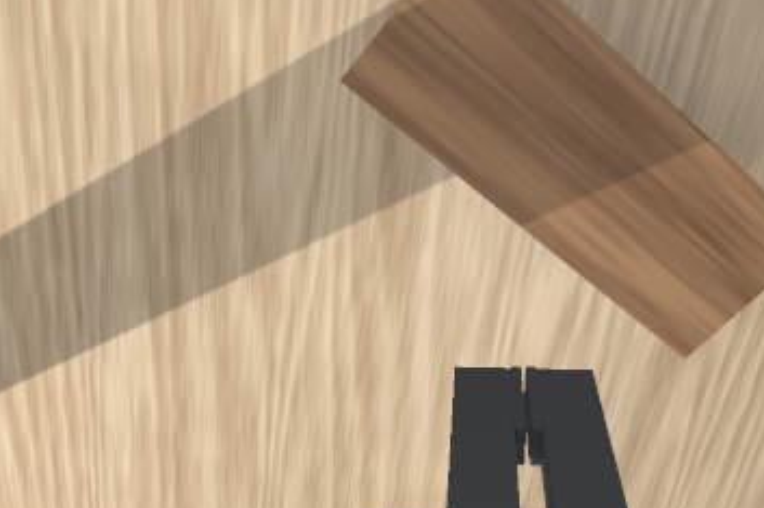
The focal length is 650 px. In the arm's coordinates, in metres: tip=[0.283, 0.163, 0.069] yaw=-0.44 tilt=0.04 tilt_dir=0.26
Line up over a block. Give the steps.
Block: at (574, 143)
Going straight down, the gripper lands at: (489, 161)
Gap right in the picture: about 0.020 m
Gap up in the picture: about 0.029 m
Picture right, in the arm's axes = (cos(yaw), sin(yaw)) = (cos(-0.44), sin(-0.44)) = (0.905, -0.426)
Picture up, in the arm's axes = (-sin(yaw), cos(yaw)) = (0.426, 0.905)
Move = gap right * picture right + gap up * picture up = 0.020 * (0.905, -0.426) + 0.029 * (0.426, 0.905) = (0.030, 0.018) m
Goal = tip + move = (0.283, 0.163) + (0.030, 0.018) = (0.313, 0.181) m
Distance to move = sqrt(0.030^2 + 0.018^2) = 0.035 m
Lined up before moving (within 0.02 m)? 0.035 >= 0.02, so no
